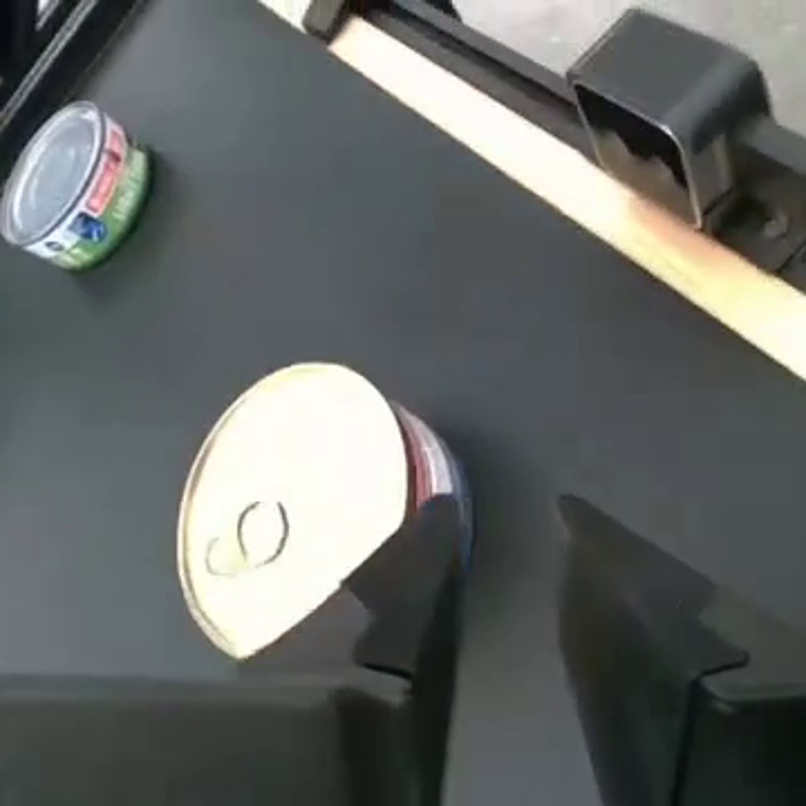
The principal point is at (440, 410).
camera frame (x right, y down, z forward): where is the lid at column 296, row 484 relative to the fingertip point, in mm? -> (-50, 2, 94)
